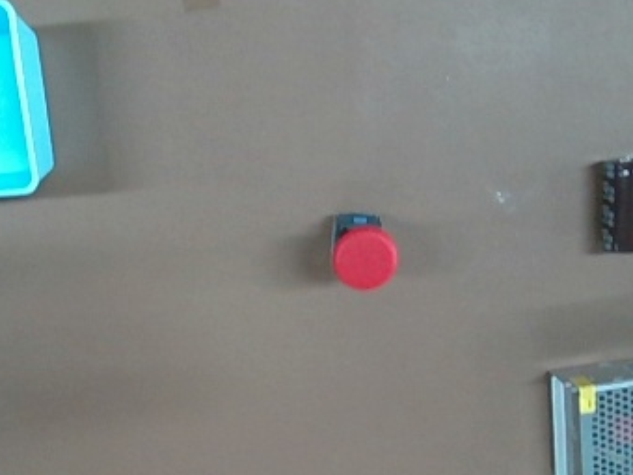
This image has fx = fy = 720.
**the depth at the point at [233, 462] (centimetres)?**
53 cm

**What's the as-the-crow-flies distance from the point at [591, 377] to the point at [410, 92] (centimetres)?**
23 cm

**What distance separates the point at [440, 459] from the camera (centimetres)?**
54 cm

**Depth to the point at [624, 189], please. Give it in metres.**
0.51 m

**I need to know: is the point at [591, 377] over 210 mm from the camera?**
yep

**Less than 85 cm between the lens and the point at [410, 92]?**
yep

